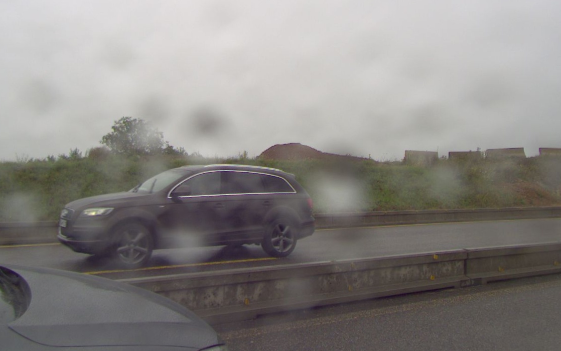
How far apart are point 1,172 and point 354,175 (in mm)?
24621

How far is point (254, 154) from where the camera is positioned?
26.5 m

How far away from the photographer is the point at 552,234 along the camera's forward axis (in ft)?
28.2

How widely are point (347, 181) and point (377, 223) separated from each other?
11679 millimetres

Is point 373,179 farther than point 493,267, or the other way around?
point 373,179

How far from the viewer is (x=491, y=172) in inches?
1409

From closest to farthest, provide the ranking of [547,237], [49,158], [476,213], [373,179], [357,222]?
[49,158]
[547,237]
[357,222]
[476,213]
[373,179]

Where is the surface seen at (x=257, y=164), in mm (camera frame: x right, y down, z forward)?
(-1223, -509, 25316)

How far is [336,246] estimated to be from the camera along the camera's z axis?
10516mm

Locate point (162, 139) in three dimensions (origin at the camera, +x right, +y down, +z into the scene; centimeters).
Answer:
(-1743, -505, 7122)

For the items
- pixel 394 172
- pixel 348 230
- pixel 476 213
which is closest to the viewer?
pixel 348 230

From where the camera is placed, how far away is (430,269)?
7.21 metres

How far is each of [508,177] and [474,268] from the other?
30.8 m

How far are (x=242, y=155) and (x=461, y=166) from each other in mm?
15962

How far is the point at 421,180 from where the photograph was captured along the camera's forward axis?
99.4 ft

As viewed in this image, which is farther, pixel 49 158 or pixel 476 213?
pixel 476 213

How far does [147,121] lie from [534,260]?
6813 centimetres

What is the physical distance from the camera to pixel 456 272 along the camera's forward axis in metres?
7.46

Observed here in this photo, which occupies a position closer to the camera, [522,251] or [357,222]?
[522,251]

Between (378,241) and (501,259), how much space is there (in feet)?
12.4

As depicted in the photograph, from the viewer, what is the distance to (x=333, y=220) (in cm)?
1044

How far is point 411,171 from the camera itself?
3109 cm

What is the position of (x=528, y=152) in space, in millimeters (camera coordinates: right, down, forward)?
(20732, -1887, 44381)
